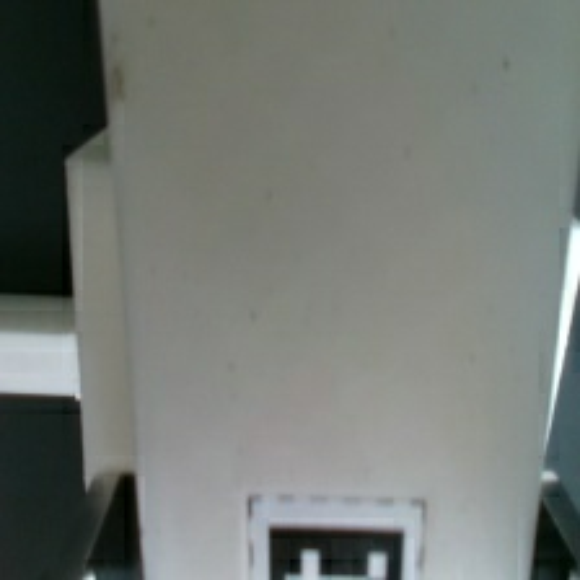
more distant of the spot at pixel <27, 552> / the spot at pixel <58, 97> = The spot at pixel <27, 552>.
